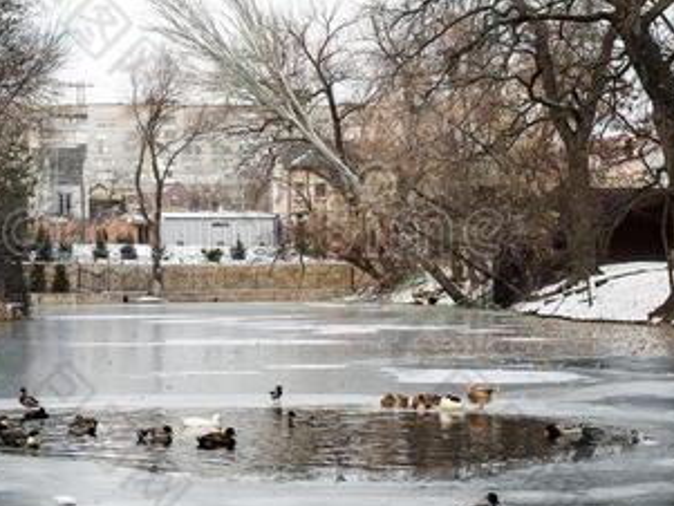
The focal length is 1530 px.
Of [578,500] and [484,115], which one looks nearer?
[578,500]

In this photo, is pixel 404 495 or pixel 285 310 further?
pixel 285 310

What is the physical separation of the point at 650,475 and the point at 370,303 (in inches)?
2243

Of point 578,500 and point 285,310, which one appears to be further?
point 285,310

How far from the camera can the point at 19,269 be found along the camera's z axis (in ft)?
182

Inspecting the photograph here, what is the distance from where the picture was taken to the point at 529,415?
1823 cm

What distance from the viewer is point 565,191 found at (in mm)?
52472

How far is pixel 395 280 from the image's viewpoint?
76460mm

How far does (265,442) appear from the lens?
1549 centimetres

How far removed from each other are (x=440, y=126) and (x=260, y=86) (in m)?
8.45

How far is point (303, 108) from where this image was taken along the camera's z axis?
6507cm

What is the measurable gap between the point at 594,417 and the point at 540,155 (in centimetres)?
3646

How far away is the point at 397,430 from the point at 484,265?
4572cm

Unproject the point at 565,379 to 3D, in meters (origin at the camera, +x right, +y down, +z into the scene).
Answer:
(3.48, 1.93, 23.58)

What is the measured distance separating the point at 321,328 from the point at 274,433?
26.1m

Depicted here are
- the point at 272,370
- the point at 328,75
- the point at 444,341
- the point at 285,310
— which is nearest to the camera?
the point at 272,370

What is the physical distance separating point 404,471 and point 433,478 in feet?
1.52

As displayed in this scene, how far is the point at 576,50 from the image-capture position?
166 ft

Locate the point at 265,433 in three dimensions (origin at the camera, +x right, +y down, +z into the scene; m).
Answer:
(-0.76, 1.92, 16.32)

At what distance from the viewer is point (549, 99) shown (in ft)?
148

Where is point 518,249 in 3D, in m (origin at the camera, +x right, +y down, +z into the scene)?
(6.94, -0.14, 58.89)

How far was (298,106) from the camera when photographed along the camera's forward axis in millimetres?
62443

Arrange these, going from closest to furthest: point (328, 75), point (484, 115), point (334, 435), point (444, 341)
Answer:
point (334, 435), point (444, 341), point (484, 115), point (328, 75)
